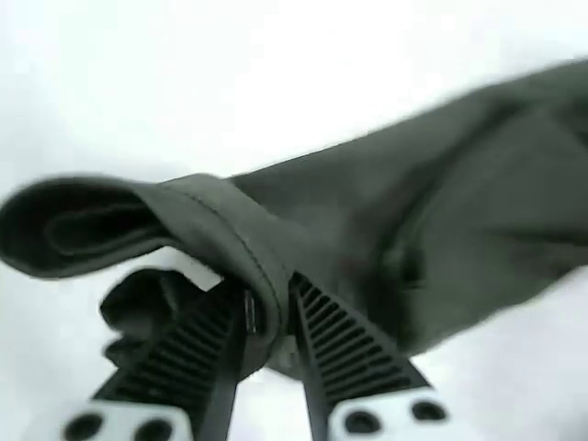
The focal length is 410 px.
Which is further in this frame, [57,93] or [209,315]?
[57,93]

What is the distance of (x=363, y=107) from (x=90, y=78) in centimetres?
15.6

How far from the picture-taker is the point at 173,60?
0.233m

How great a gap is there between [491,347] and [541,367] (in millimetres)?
32

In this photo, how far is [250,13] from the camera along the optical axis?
228mm

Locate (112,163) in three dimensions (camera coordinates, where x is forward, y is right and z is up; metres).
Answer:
(0.246, -0.107, 0.033)

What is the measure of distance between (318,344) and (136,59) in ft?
0.675

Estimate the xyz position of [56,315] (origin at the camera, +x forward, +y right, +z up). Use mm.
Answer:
(265, -151, -61)

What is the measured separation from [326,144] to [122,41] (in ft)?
0.420

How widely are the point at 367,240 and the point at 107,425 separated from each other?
181mm

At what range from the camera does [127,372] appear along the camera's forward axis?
0.278 feet

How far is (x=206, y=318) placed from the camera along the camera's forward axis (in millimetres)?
104

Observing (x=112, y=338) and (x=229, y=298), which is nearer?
(x=229, y=298)

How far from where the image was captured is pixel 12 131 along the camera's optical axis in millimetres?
248

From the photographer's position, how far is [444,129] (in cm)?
22.1

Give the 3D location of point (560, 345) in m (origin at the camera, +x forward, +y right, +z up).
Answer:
(0.243, 0.156, -0.073)

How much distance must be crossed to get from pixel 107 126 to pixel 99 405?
0.204 meters

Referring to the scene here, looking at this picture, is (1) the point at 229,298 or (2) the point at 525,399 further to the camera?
(2) the point at 525,399

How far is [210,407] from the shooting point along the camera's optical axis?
3.18 inches

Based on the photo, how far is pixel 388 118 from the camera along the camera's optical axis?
0.231 metres

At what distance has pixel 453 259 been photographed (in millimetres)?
225
